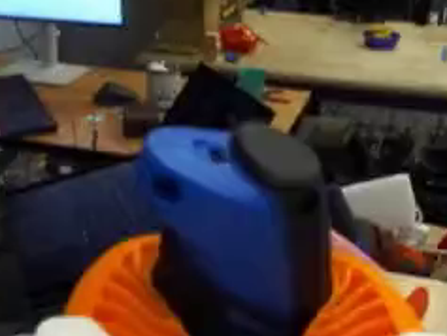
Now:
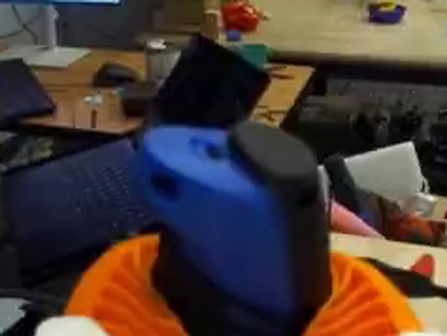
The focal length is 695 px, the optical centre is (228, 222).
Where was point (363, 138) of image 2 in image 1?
[356, 159]
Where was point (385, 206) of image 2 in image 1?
[381, 235]
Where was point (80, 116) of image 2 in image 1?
[81, 134]
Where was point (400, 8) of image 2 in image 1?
[395, 35]
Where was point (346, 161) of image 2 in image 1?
[343, 190]
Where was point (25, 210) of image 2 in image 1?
[31, 231]
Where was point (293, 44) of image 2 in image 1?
[289, 67]
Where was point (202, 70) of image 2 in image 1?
[207, 99]
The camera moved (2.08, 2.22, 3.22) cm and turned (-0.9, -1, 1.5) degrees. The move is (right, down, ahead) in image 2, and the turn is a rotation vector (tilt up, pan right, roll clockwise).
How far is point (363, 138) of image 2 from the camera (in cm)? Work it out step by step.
Match in image 1: (356, 159)
Lens distortion: small
Without the rotation = (356, 159) rotated by (0.9, 1, -1.5) degrees = (367, 144)
Parallax in y = 144 - 138 = 6 px, too small to triangulate
Depth by eye ≈ 271.2 cm
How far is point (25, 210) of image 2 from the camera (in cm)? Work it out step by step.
Match in image 1: (31, 231)
Lens distortion: small
Without the rotation = (31, 231) rotated by (0.9, 1, -1.5) degrees = (44, 225)
Parallax in x = 44 - 25 = 19 px
Pixels from centre = 44 - 228 = -184 px
Depth = (focal length · move right - pixels from centre · move ahead) / parallax = (695 · 2.08 - (-184) · 3.22) / 19 = (1445.6 - (-592.48)) / 19 = 2038.08 / 19 = 107.3 cm
